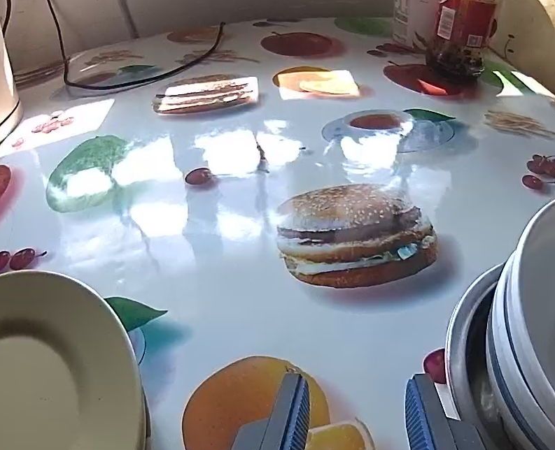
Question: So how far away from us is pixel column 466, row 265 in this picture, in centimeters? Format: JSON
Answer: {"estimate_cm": 22.8}

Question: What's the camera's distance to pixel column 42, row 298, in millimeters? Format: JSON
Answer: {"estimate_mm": 182}

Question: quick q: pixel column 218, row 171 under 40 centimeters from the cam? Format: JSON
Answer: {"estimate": true}

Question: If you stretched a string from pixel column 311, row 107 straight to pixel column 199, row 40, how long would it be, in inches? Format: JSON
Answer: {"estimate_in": 9.2}

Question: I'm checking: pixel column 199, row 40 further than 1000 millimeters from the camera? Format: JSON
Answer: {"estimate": false}

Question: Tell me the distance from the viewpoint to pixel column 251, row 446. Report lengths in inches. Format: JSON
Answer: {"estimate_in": 3.3}

